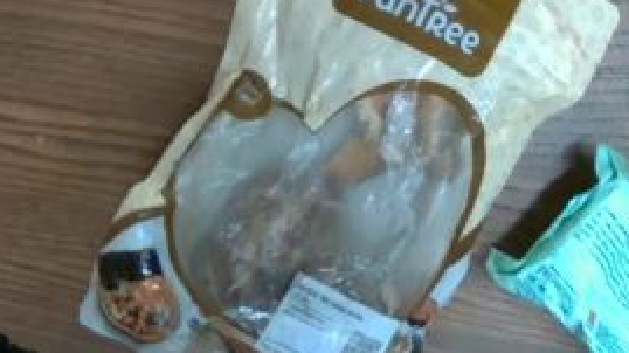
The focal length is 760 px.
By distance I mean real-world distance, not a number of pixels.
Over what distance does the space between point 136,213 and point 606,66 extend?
8.31 inches

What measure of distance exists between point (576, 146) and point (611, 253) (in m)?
0.055

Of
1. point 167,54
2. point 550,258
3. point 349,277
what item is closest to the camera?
point 550,258

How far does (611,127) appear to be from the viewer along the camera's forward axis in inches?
12.77

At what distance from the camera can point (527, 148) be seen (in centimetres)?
33.0

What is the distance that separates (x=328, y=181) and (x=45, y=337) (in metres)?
0.157

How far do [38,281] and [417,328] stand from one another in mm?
175

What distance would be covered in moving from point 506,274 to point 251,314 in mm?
105

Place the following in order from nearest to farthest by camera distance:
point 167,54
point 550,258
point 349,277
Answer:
point 550,258, point 349,277, point 167,54

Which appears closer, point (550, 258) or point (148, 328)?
point (550, 258)

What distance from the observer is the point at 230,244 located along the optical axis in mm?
319

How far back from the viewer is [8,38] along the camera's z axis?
14.02 inches

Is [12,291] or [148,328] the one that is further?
[12,291]

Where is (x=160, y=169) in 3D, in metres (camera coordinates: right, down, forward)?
(-0.063, -0.004, 0.325)

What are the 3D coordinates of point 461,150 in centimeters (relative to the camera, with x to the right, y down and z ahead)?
(6.3, -1.1, 31.7)

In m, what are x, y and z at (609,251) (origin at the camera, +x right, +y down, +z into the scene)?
(0.116, 0.030, 0.293)

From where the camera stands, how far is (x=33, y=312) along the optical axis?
0.369m

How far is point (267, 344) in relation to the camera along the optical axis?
1.042 feet

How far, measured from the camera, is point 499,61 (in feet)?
0.992

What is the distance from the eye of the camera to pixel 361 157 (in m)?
0.312

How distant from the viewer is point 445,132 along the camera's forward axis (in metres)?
0.310

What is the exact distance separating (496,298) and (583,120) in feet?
0.289

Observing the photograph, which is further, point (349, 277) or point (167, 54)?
point (167, 54)
